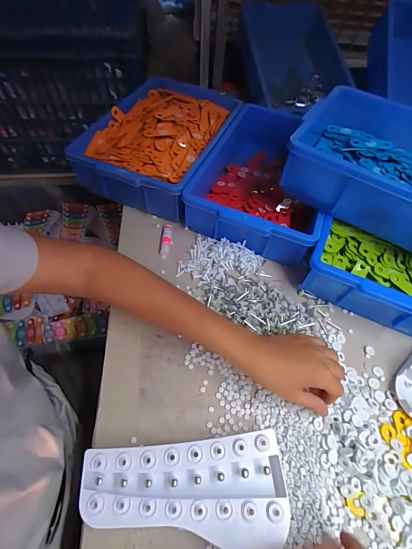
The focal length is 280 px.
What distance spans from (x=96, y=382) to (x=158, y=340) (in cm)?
16.7

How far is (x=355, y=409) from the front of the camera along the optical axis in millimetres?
392

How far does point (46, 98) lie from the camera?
865 millimetres

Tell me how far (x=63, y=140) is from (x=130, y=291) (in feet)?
2.855

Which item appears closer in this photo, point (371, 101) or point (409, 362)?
point (409, 362)

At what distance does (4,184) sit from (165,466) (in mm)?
1160

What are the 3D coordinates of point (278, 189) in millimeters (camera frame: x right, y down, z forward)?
(160, -187, 613)

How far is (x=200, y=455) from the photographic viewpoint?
12.98 inches

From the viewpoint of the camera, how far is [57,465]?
365 mm

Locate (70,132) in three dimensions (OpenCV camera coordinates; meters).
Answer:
(-0.466, -0.488, 0.955)

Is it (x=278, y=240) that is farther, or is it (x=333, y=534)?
(x=278, y=240)

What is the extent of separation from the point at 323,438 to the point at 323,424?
1.8 centimetres

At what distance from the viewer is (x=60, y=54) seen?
0.788m

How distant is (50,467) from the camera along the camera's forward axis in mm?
352

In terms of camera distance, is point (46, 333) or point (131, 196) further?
point (46, 333)

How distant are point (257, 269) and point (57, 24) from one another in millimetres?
827

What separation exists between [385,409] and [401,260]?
0.249 m

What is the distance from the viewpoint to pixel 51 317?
2.772 ft

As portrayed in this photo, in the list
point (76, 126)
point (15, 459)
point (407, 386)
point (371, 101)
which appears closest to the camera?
point (15, 459)

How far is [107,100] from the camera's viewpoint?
34.11 inches

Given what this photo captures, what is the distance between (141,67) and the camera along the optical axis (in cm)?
85.6

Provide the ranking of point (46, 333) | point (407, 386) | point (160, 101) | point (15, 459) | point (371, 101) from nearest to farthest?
point (15, 459) < point (407, 386) < point (371, 101) < point (160, 101) < point (46, 333)

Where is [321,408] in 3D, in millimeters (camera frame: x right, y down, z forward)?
(153, 177, 367)
